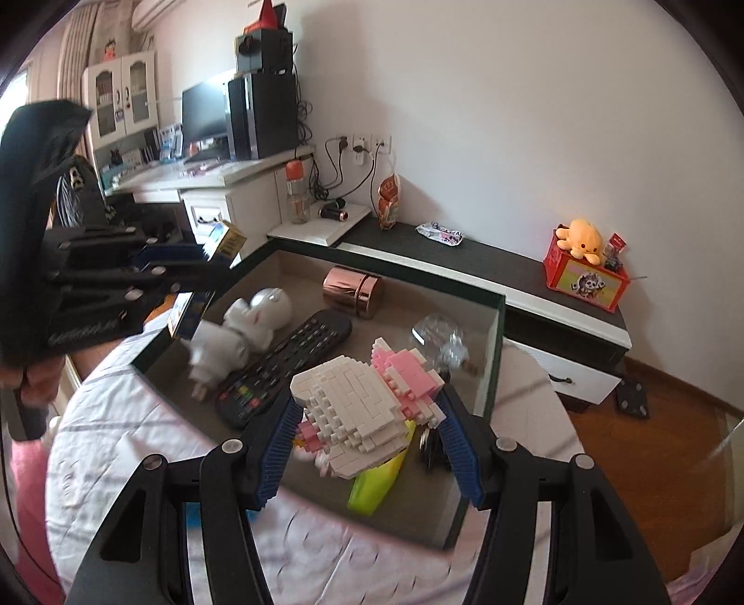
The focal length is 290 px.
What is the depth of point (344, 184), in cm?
119.6
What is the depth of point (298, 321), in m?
0.299
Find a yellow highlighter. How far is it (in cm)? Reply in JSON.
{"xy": [370, 488], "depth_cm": 16.5}
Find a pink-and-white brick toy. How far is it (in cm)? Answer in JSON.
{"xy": [357, 406], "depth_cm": 8.9}
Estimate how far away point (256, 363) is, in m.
0.241
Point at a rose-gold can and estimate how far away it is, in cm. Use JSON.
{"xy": [355, 292], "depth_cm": 28.1}
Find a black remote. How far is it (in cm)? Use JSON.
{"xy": [246, 391], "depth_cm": 22.0}
